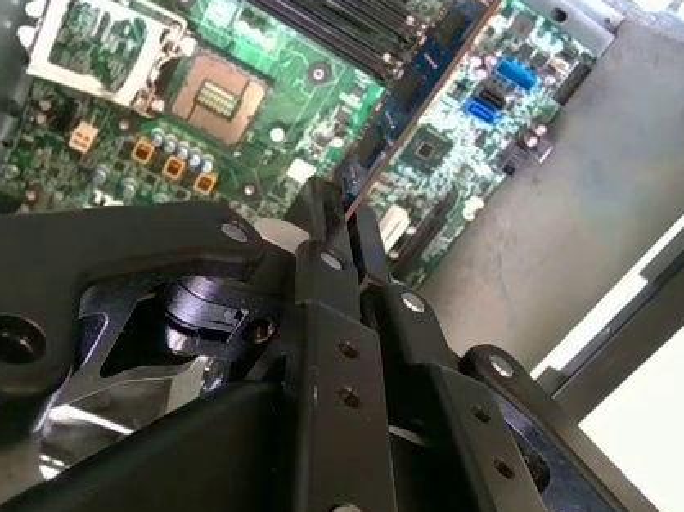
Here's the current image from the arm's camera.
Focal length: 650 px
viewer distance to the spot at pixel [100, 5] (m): 0.284
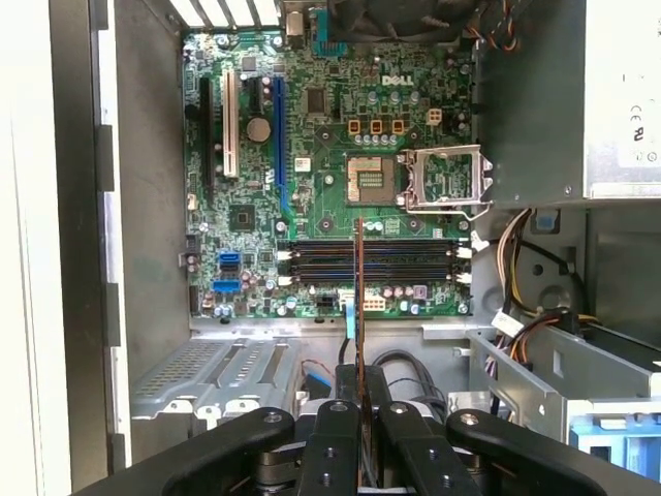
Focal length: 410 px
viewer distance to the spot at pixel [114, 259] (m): 0.201
